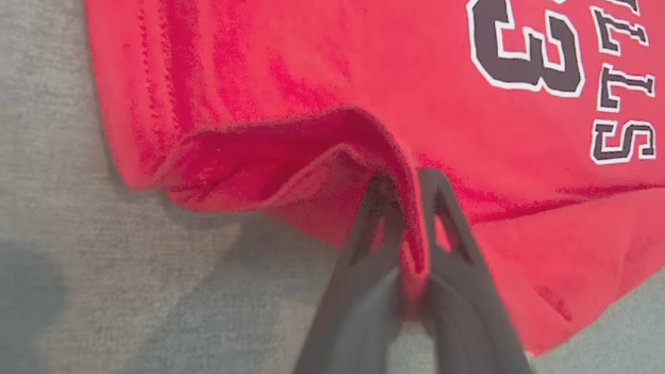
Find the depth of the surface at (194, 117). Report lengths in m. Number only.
0.13
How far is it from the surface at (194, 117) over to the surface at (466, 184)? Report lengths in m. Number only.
0.09
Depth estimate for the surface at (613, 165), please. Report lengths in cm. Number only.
23
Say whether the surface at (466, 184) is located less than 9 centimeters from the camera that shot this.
no
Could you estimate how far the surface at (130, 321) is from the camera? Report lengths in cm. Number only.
14
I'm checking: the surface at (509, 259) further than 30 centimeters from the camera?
no
